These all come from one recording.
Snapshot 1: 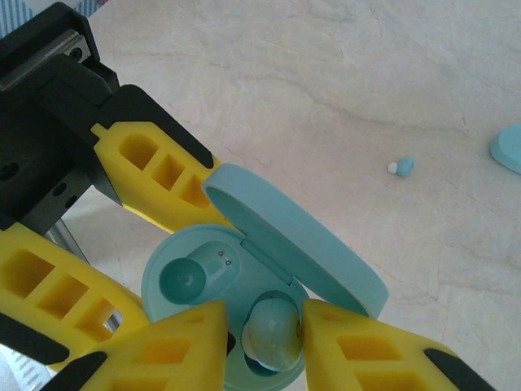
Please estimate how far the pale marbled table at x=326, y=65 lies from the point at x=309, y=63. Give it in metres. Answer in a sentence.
The pale marbled table at x=326, y=65 and the point at x=309, y=63 sit about 0.022 m from each other.
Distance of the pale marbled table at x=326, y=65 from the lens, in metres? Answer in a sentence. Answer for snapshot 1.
Measured from the camera, the pale marbled table at x=326, y=65 is 0.410 m away.
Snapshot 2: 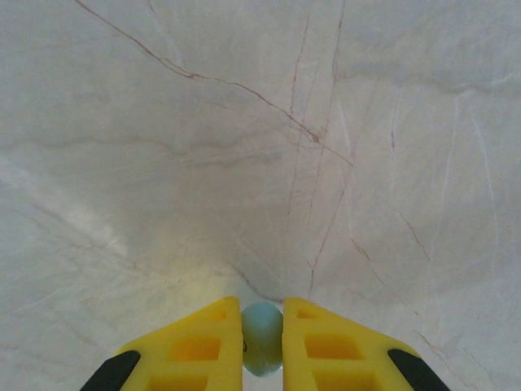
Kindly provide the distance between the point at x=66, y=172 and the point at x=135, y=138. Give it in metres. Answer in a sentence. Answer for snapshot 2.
From the point at x=66, y=172 to the point at x=135, y=138 it is 0.019 m.
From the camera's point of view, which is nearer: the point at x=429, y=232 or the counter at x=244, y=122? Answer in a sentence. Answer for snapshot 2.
In the comparison between the point at x=429, y=232 and the counter at x=244, y=122, the closer to the camera is the counter at x=244, y=122.
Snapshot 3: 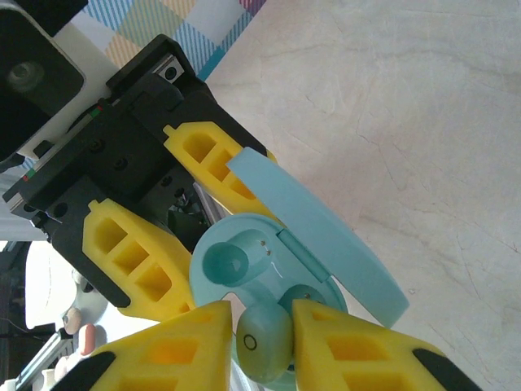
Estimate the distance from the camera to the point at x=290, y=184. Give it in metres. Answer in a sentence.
Judging by eye, the point at x=290, y=184 is 0.080 m from the camera.
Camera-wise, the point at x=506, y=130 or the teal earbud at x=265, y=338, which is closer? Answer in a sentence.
In the comparison between the point at x=506, y=130 and the teal earbud at x=265, y=338, the closer to the camera is the teal earbud at x=265, y=338.
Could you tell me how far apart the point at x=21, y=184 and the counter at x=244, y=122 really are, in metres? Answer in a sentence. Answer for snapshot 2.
Taking depth into account, the point at x=21, y=184 and the counter at x=244, y=122 are 0.058 m apart.
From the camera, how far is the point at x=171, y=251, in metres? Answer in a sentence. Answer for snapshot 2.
Measured from the camera, the point at x=171, y=251 is 0.092 m away.
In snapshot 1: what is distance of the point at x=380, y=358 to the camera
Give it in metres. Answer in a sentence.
The point at x=380, y=358 lies at roughly 0.069 m from the camera.
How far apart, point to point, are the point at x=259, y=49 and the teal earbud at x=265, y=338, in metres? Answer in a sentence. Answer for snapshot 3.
The distance of the point at x=259, y=49 from the teal earbud at x=265, y=338 is about 0.550 m.
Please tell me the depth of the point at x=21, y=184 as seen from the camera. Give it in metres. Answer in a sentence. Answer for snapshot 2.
The camera sees the point at x=21, y=184 at a depth of 0.078 m.
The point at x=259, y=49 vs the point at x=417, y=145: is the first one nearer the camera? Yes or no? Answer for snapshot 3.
No.
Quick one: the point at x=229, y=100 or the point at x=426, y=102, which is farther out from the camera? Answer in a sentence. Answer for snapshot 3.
In terms of distance to the camera, between the point at x=426, y=102 and the point at x=229, y=100 the larger belongs to the point at x=229, y=100.
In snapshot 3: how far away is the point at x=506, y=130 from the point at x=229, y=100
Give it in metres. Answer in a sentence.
A string stretched from the point at x=229, y=100 to the point at x=506, y=130 would measure 0.406 m.
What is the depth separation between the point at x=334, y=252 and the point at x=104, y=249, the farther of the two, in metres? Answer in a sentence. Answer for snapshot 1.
The distance from the camera to the point at x=104, y=249 minus the distance to the point at x=334, y=252 comes out to 0.326 m.
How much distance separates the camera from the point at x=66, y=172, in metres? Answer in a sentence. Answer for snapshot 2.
The distance from the camera to the point at x=66, y=172 comes out to 0.079 m.
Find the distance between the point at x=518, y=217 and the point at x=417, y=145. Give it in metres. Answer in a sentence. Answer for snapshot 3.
As the crow flies, the point at x=518, y=217 to the point at x=417, y=145 is 0.113 m.
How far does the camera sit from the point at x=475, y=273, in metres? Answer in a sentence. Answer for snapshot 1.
The distance from the camera to the point at x=475, y=273 is 0.321 m.
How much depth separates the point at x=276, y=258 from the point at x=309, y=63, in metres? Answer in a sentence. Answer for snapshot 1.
Relative to the camera, the point at x=309, y=63 is deeper than the point at x=276, y=258 by 0.308 m.
